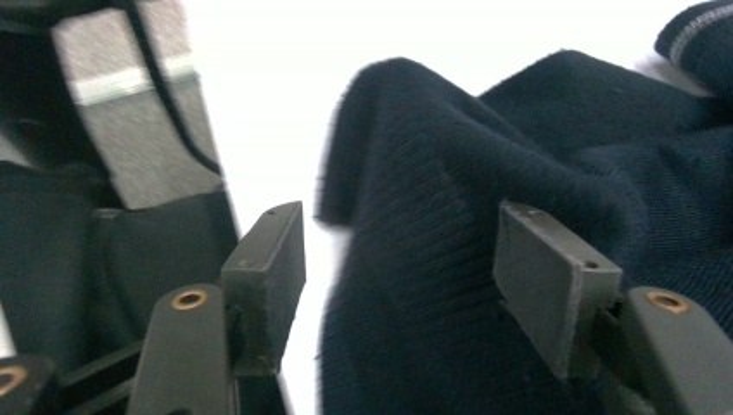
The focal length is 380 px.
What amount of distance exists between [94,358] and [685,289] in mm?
283

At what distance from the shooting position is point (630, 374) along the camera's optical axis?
61 millimetres

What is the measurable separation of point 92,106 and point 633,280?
51.76 inches

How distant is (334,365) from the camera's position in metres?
0.121

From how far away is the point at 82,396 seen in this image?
59 mm

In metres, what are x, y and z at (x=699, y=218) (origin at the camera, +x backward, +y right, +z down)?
(-0.147, 0.131, 0.005)

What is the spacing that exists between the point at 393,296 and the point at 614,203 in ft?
0.214

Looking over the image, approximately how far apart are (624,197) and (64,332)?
27.5cm

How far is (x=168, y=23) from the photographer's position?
3.877ft

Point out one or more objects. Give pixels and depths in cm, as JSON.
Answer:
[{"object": "knit", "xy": [415, 227], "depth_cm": 11.2}]

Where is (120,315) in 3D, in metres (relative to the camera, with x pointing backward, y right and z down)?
(-0.231, -0.152, 0.067)

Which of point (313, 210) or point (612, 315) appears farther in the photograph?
point (313, 210)

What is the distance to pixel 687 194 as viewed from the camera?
15.0cm

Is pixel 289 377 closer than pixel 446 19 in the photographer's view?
Yes

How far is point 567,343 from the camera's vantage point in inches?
2.81

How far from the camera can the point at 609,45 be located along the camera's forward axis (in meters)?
0.220

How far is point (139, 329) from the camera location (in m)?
0.232

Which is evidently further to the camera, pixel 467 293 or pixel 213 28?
pixel 213 28
